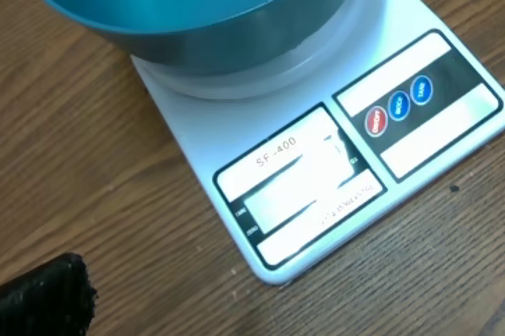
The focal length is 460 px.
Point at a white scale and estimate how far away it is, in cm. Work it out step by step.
Pixel: (317, 134)
Endpoints: (198, 177), (449, 29)
Size in the image = sqrt((449 - 198)**2 + (177 - 29)**2) = 291 px
Actual size ~ 15.2 cm
Distance from the camera = focal length * actual size / size in the image = 460 * 15.2 / 291 = 24.0 cm
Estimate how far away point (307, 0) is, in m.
0.177
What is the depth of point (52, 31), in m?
0.311
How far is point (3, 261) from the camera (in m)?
0.246
